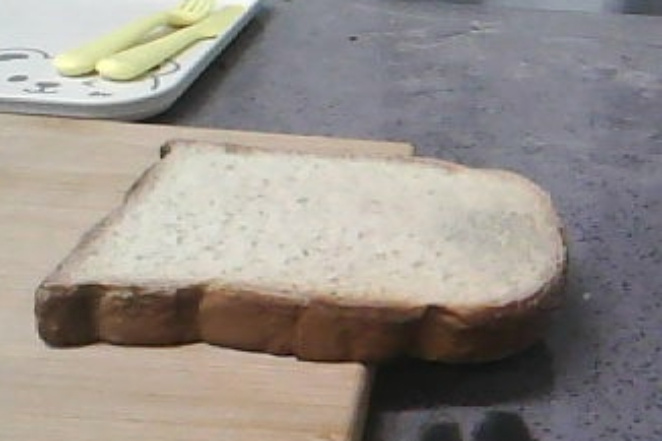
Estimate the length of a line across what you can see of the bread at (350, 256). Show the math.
Physical span ≈ 13.6 cm
Endpoints: (81, 241), (565, 268)
Span in the image = √((565 − 81)² + (268 − 241)²) = 485 px
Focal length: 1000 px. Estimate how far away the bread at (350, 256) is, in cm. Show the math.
Distance = focal length × physical span / span in the image = 1000 × 13.6 / 485 = 28.0 cm
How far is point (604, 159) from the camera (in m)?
0.458
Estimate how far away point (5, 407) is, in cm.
23.7
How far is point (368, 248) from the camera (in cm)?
28.7
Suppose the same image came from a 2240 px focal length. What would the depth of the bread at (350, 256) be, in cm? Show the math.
Distance = focal length × physical span / span in the image = 2240 × 13.6 / 485 = 62.8 cm
